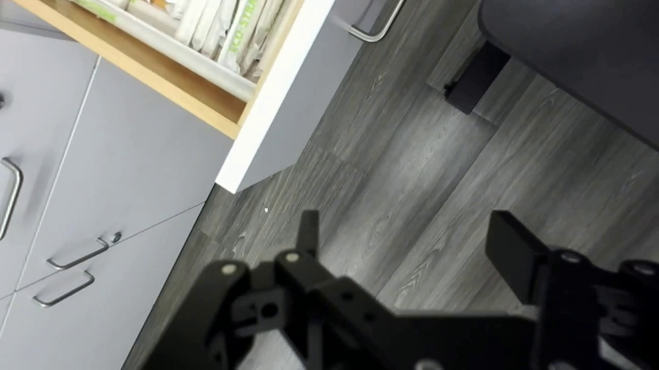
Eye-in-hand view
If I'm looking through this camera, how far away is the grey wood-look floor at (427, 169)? about 1.07 meters
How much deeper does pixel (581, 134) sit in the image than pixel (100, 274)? about 0.16 meters
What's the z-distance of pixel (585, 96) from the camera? about 0.24 meters
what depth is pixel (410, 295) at about 1.19 meters
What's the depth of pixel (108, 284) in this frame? about 0.87 meters
